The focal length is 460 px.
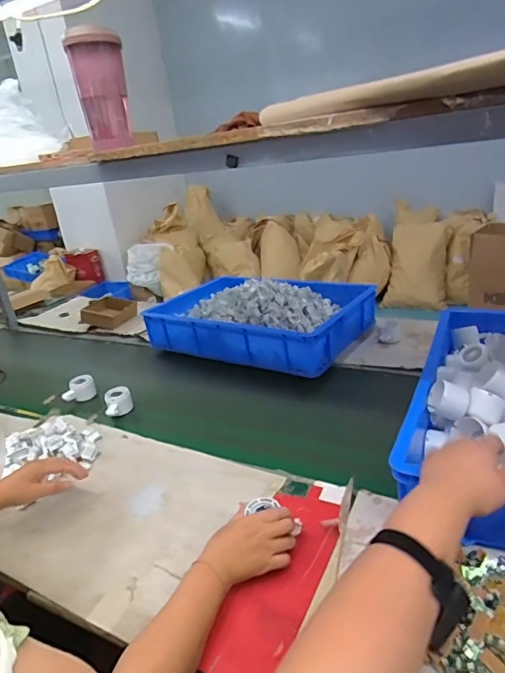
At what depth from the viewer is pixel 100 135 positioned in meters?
0.79

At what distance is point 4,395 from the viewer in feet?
4.28

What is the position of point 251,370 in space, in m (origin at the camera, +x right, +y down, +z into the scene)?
(-0.002, 0.093, 1.263)

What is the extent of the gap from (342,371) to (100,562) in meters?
0.70

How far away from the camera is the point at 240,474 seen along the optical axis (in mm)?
852

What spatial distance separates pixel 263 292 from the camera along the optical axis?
1358 mm

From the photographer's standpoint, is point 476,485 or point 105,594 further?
point 105,594

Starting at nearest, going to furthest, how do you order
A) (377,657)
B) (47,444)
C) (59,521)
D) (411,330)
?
1. (377,657)
2. (59,521)
3. (47,444)
4. (411,330)

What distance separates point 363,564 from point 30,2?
1.76 meters

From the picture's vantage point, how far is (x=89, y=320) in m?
1.69

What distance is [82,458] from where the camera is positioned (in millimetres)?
956

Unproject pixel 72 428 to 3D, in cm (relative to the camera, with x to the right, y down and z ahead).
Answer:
(-40.0, 20.4, 104.4)

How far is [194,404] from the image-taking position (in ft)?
3.83

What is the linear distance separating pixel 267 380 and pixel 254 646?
69.8cm

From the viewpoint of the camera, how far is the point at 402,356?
117.9cm

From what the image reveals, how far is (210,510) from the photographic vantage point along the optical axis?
79.1 centimetres

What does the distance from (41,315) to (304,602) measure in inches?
66.51

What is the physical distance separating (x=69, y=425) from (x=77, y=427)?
18 millimetres

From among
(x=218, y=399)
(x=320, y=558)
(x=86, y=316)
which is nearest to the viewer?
(x=320, y=558)

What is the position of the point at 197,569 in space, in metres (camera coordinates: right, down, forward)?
(-0.071, 0.300, 0.606)

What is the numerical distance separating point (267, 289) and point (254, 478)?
66.5cm

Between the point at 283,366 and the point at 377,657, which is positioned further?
the point at 283,366
